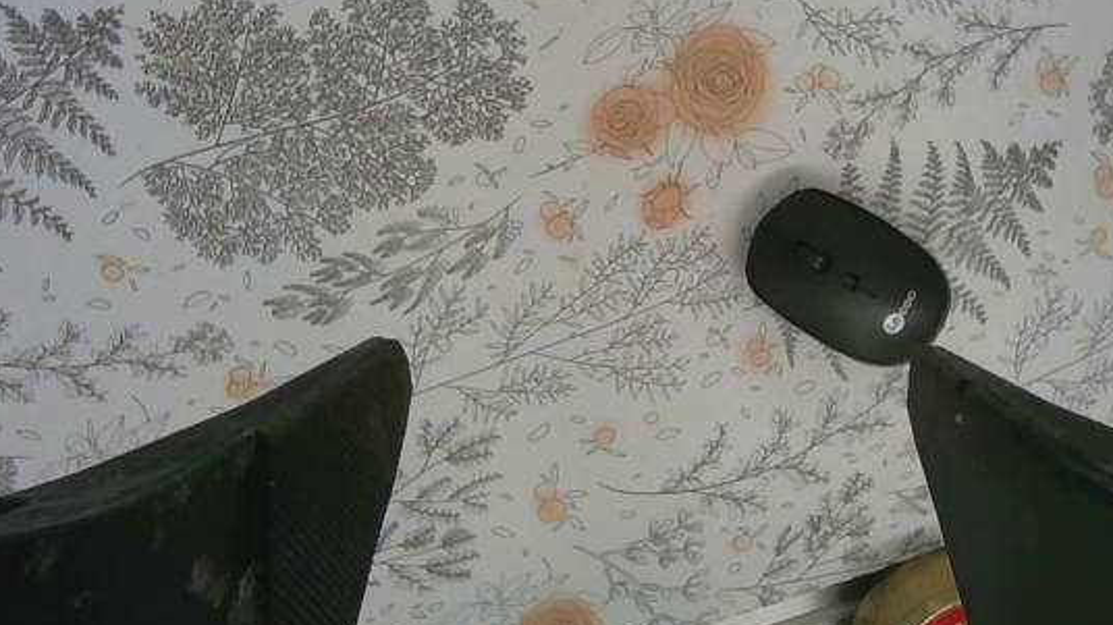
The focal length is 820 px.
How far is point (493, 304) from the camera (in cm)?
34.6
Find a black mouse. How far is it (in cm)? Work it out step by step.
Location: (833, 266)
Opposite edges: (758, 224), (938, 332)
Span in pixels = √((938 - 758)² + (332 - 224)²) = 210 px
Actual span ≈ 9.2 cm
Depth = focal length · actual span / span in pixels = 820 · 9.2 / 210 = 35.9 cm
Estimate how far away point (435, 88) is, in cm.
32.3
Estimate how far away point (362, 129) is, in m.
0.32
